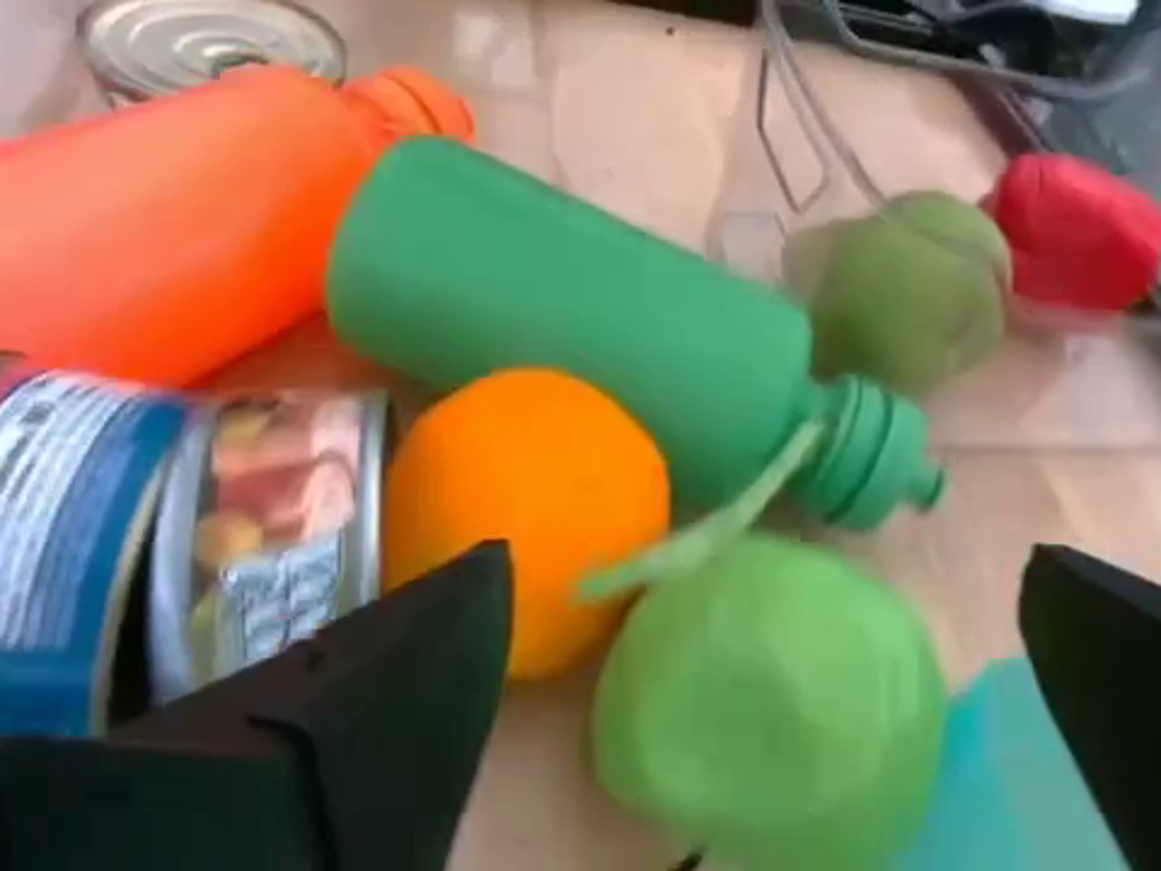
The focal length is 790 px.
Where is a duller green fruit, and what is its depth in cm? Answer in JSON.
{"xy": [915, 289], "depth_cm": 25.4}
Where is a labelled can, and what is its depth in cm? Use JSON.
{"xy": [81, 584], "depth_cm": 11.9}
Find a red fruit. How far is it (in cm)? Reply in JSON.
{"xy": [1077, 226], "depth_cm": 33.7}
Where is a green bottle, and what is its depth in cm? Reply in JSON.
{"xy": [586, 315], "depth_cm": 19.0}
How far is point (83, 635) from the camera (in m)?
0.118
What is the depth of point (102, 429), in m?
0.130
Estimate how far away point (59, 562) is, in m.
0.119
